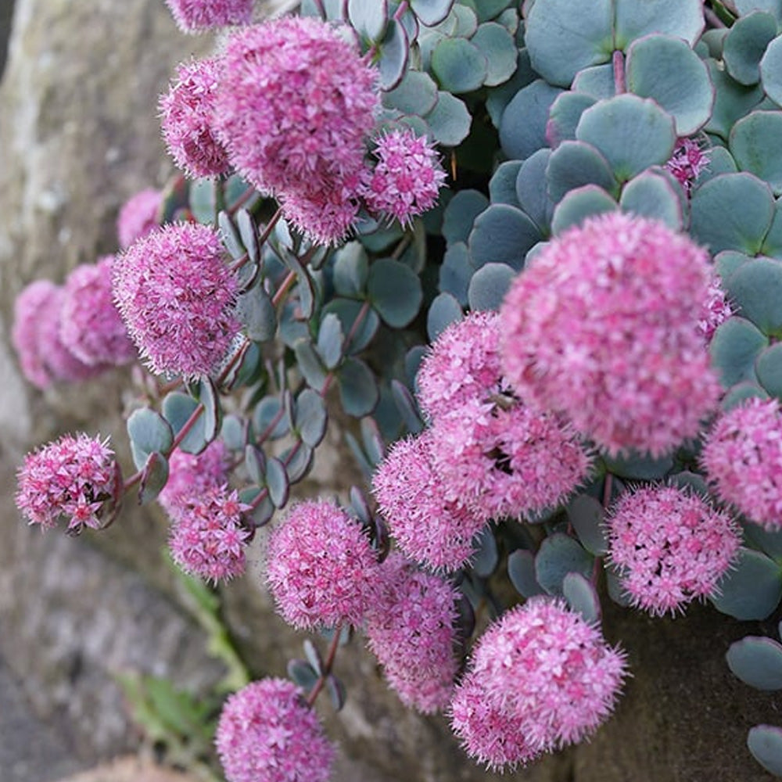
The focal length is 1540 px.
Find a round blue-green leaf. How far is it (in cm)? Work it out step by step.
Location: (629, 134)
Edges: (580, 119), (672, 147)
Size in the image = √((672 − 580)² + (147 − 119)²) = 96 px
Physical size ≈ 2.1 cm
Depth = focal length × physical size ÷ size in the image = 1540 × 2.1 ÷ 96 = 33.7 cm
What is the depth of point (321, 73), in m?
0.32
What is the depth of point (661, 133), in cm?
33.2
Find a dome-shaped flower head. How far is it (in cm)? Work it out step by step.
Location: (615, 334)
Edges: (584, 221), (652, 453)
Size in the image = √((652 − 584)² + (453 − 221)²) = 242 px
Physical size ≈ 4.4 cm
Depth = focal length × physical size ÷ size in the image = 1540 × 4.4 ÷ 242 = 28.0 cm
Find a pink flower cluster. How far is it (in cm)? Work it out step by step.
Location: (471, 453)
Edges: (436, 568), (497, 317)
Size in the image = √((497 − 436)² + (568 − 317)²) = 258 px
Physical size ≈ 5.4 cm
Depth = focal length × physical size ÷ size in the image = 1540 × 5.4 ÷ 258 = 32.2 cm
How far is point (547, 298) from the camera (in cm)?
28.5
